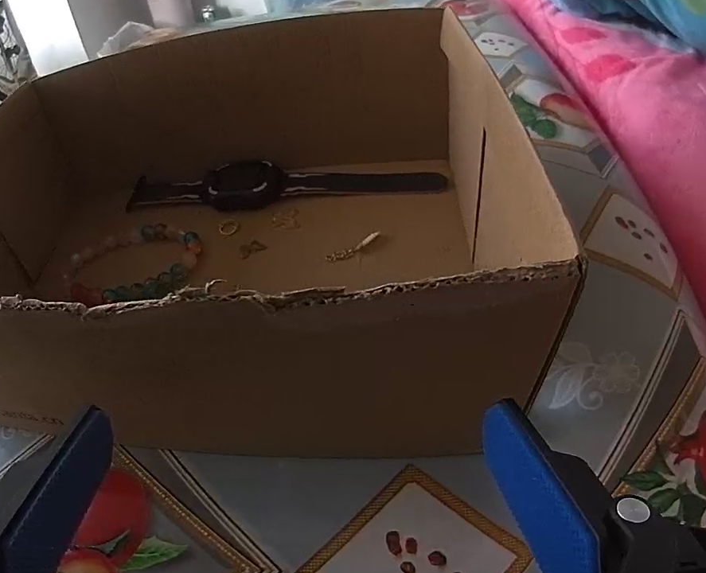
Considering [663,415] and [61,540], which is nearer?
[61,540]

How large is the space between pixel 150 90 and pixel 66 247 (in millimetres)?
130

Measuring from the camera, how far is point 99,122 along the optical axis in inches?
12.16

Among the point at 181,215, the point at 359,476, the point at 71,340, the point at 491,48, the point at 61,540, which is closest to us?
the point at 61,540

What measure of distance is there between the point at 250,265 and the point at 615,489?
0.740 feet

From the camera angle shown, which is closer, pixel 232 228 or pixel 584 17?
pixel 232 228

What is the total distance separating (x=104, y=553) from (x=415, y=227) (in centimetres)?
24.4

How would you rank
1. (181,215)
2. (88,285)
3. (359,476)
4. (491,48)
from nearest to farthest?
(359,476) → (88,285) → (181,215) → (491,48)

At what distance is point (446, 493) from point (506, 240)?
0.342 ft

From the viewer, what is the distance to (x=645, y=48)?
39.0cm

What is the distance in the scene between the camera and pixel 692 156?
27.5cm

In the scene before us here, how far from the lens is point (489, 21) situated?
0.49m

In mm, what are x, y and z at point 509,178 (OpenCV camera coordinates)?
(59, -40, 174)

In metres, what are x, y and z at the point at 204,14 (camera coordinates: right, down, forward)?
(-0.628, -1.207, 1.854)

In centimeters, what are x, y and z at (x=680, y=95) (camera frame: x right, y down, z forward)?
(27.8, -15.4, 31.8)

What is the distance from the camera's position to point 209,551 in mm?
175

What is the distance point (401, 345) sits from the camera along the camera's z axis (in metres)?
0.13

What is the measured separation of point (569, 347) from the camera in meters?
0.21

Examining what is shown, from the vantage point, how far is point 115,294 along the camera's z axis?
0.27m

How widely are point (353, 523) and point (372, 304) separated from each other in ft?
0.36

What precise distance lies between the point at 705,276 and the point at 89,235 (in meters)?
0.41

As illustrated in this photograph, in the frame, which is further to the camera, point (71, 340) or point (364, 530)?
point (364, 530)

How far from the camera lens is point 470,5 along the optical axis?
1.761ft
